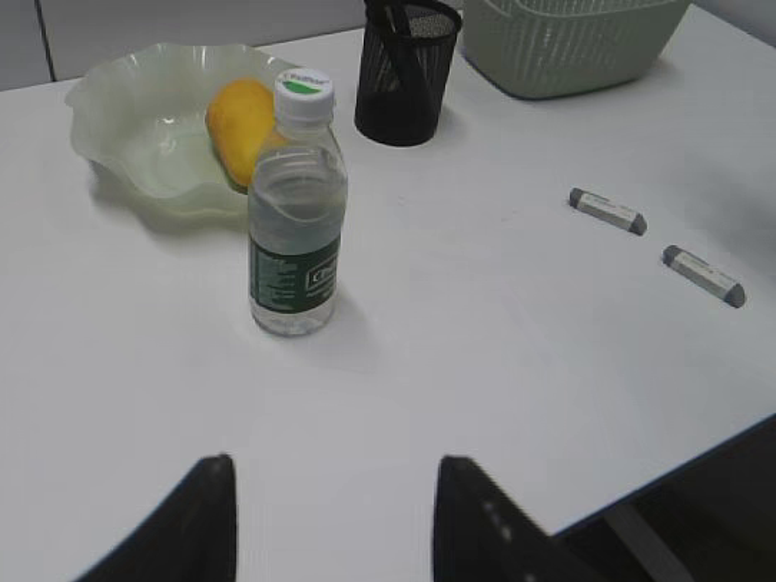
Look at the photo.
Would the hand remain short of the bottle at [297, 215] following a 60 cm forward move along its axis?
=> no
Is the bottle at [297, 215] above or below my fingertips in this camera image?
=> above
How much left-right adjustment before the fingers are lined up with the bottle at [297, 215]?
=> 1.6 cm to the left
